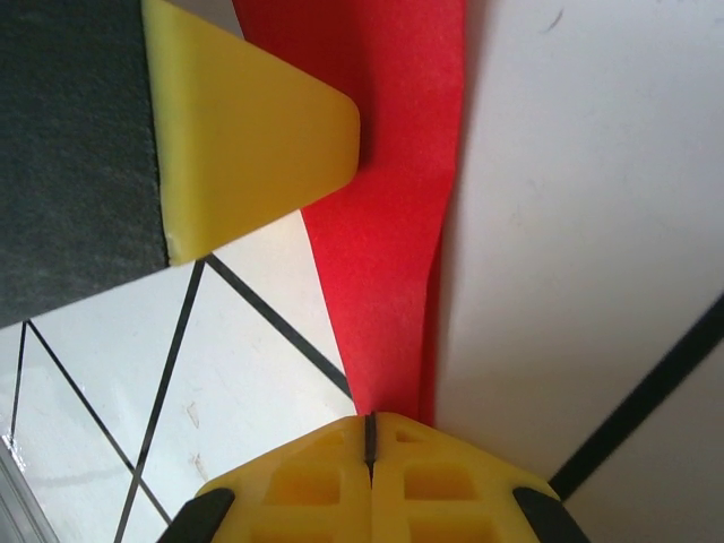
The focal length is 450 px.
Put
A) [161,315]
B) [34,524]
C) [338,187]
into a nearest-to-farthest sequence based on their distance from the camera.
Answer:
[338,187] → [161,315] → [34,524]

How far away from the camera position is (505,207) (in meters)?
0.076

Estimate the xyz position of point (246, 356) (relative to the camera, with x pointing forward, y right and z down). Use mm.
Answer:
(120, -31, 22)

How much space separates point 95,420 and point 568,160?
0.194 meters

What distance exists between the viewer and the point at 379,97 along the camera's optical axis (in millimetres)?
84

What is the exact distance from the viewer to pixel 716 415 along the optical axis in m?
0.063

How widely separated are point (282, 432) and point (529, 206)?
0.272 ft

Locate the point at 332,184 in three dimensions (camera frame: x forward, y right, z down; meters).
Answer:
(0.081, -0.005, -0.016)

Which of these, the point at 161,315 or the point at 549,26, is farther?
the point at 161,315

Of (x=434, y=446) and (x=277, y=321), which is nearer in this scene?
(x=434, y=446)

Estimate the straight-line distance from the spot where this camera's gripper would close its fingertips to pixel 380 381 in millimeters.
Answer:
12

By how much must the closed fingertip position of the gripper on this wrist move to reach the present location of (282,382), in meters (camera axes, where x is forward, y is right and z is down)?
(0.020, -0.022, -0.007)

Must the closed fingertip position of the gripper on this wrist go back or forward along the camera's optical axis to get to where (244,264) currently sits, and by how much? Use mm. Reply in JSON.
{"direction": "forward", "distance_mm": 22}

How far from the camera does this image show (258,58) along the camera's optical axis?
0.060 m

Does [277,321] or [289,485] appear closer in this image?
[289,485]

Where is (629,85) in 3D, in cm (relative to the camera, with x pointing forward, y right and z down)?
(6.3, 3.8, -2.7)

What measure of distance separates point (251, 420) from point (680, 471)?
0.097 meters

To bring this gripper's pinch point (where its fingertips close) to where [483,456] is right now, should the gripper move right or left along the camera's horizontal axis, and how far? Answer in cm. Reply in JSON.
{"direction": "right", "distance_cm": 1.9}

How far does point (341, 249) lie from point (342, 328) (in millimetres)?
17

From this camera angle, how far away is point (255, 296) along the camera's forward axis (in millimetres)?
115

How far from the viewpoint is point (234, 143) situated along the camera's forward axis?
0.060m

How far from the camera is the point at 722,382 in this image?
6.3 cm

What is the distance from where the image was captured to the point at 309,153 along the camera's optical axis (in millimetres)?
73

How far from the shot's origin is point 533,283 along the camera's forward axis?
0.247 feet

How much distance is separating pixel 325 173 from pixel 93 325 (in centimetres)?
13.7

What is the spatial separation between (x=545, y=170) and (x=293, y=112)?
41 millimetres

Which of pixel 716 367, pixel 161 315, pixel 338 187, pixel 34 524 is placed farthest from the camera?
pixel 34 524
